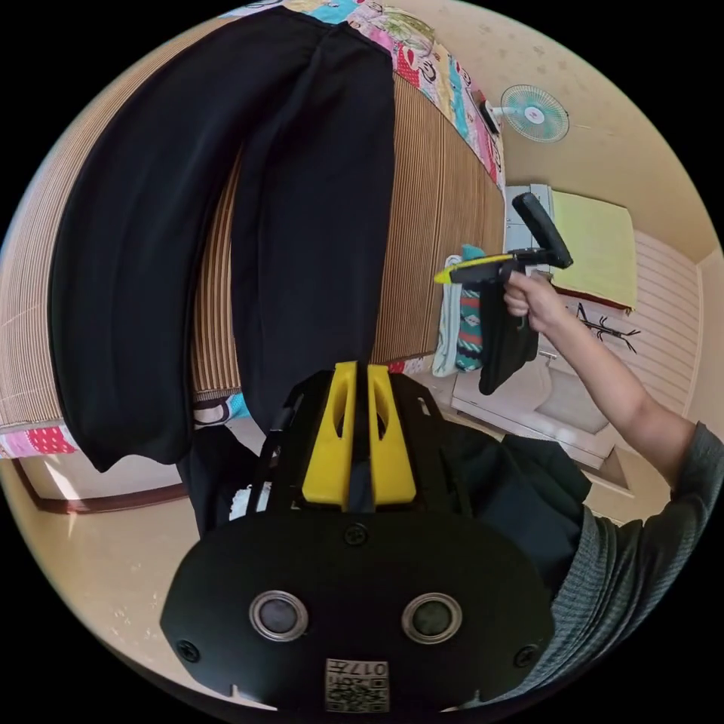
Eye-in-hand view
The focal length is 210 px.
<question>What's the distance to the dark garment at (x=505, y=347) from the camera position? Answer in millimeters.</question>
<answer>~438 millimetres</answer>
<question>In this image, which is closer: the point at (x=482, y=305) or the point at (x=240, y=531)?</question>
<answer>the point at (x=240, y=531)</answer>
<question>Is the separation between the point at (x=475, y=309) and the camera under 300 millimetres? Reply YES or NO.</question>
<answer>NO</answer>
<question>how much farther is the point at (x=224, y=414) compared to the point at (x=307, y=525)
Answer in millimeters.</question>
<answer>~165 millimetres</answer>
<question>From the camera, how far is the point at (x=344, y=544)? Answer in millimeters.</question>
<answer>~43 millimetres</answer>
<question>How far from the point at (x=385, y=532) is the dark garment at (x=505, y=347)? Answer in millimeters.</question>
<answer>~516 millimetres</answer>
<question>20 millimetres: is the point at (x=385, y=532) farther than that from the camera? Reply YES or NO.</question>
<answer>YES</answer>
